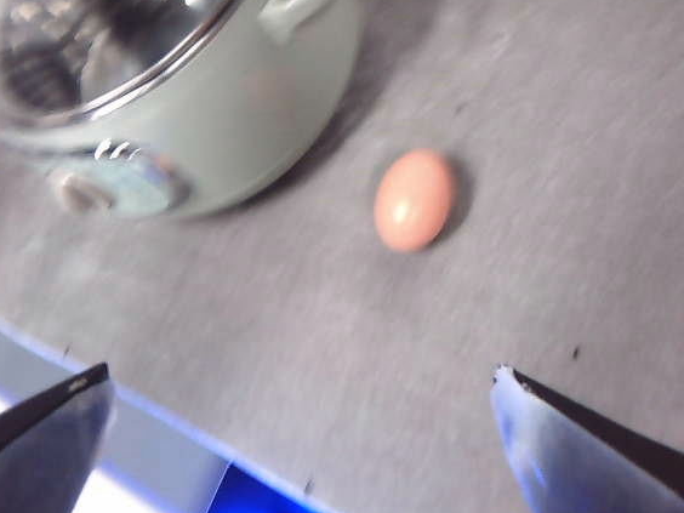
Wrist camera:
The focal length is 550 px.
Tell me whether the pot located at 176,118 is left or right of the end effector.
Left for the pot located at 176,118.

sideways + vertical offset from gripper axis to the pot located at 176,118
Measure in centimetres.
You'd move 6.7 centimetres left and 4.4 centimetres up.

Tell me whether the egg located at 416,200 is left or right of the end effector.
Right for the egg located at 416,200.

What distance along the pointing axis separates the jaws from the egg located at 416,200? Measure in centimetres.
18.4 centimetres in the pointing direction.

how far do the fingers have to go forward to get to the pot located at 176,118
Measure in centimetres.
Looks like 18.3 centimetres.

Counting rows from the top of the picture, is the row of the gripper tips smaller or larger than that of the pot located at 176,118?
The row number is larger for the gripper tips.

